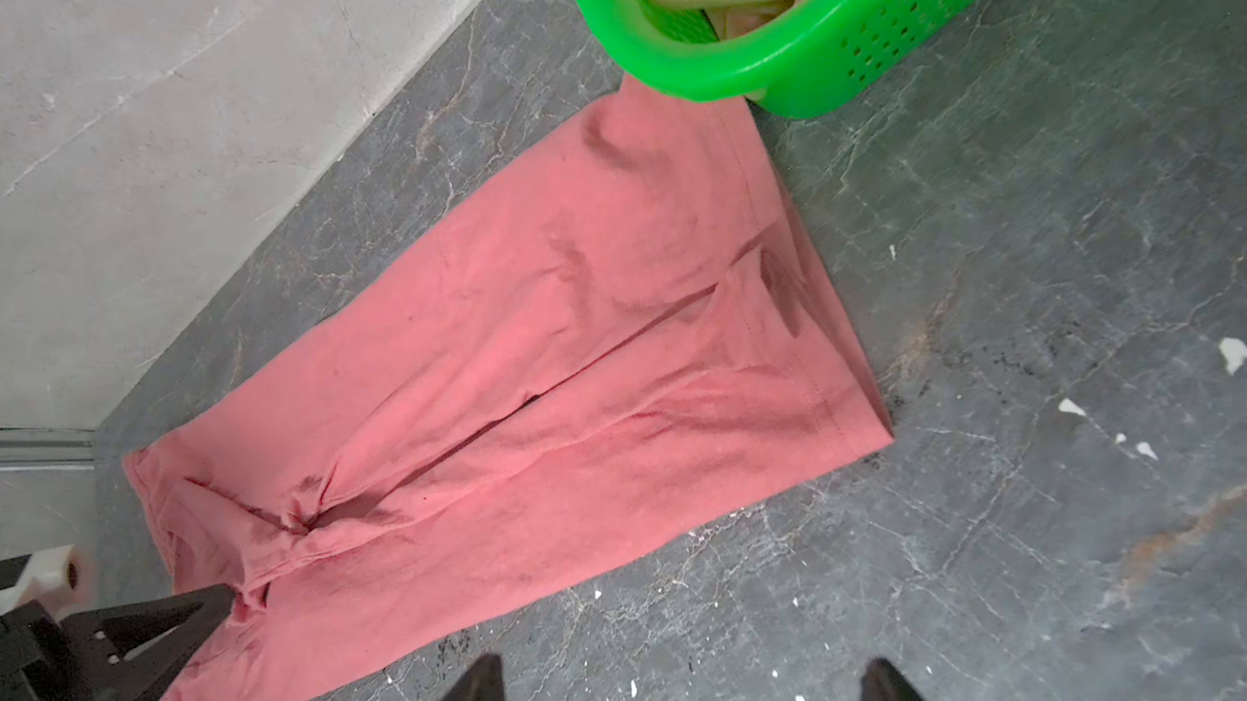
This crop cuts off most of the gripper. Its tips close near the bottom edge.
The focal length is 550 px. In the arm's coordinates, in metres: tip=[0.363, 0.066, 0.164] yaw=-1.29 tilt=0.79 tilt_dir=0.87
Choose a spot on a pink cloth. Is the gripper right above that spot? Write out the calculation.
Pink cloth: at (595, 370)
Spot straight below the gripper: (858, 553)
Gap right in the picture ~ -0.125 m
Gap up in the picture ~ 0.080 m
Picture right, in the arm's axes = (cos(yaw), sin(yaw)) = (cos(-1.29), sin(-1.29)) = (0.277, -0.961)
Picture up, in the arm's axes = (-sin(yaw), cos(yaw)) = (0.961, 0.277)
Move = gap right * picture right + gap up * picture up = -0.125 * (0.277, -0.961) + 0.080 * (0.961, 0.277) = (0.042, 0.142) m
Target = tip + move = (0.363, 0.066) + (0.042, 0.142) = (0.405, 0.208) m
Length of the move = sqrt(0.042**2 + 0.142**2) = 0.148 m
Lined up (within 0.02 m)? 0.148 >= 0.02, so no
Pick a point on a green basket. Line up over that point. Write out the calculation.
Green basket: at (807, 40)
Spot straight below the gripper: (858, 553)
Gap right in the picture ~ 0.013 m (measured parallel to the ground, though from here the point appears left of the landing spot)
Gap up in the picture ~ 0.147 m
Picture right, in the arm's axes = (cos(yaw), sin(yaw)) = (cos(-1.29), sin(-1.29)) = (0.277, -0.961)
Picture up, in the arm's axes = (-sin(yaw), cos(yaw)) = (0.961, 0.277)
Move = gap right * picture right + gap up * picture up = 0.013 * (0.277, -0.961) + 0.147 * (0.961, 0.277) = (0.145, 0.028) m
Target = tip + move = (0.363, 0.066) + (0.145, 0.028) = (0.508, 0.094) m
Length of the move = sqrt(0.145**2 + 0.028**2) = 0.148 m
Lined up before moving (within 0.02 m)? 0.148 >= 0.02, so no
